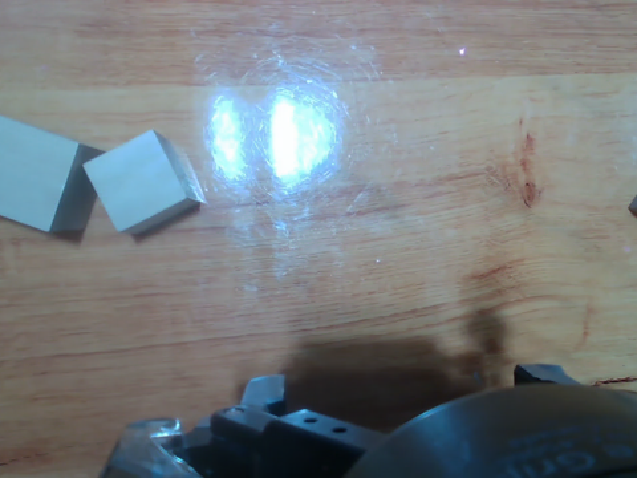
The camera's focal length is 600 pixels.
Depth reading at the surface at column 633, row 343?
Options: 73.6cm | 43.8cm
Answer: 43.8cm
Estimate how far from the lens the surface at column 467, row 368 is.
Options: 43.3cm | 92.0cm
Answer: 43.3cm
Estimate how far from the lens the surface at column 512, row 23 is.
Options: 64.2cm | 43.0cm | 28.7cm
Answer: 43.0cm
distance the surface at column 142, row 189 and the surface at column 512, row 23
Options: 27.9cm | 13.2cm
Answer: 27.9cm
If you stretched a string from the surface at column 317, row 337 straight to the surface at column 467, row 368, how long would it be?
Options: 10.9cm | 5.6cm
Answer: 10.9cm
